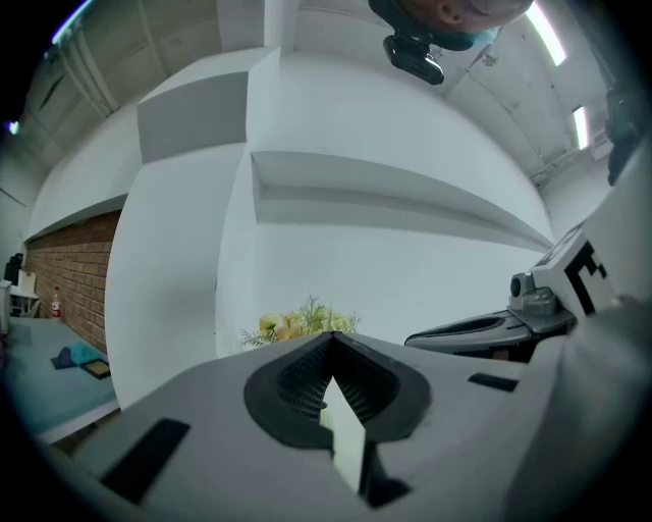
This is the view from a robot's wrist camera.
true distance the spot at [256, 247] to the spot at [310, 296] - 220 mm.
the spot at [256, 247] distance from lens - 441 mm.
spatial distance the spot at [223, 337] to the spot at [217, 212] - 245 mm.
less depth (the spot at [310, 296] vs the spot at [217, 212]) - The spot at [217, 212].
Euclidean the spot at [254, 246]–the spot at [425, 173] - 603 mm.
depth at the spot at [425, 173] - 425 mm.
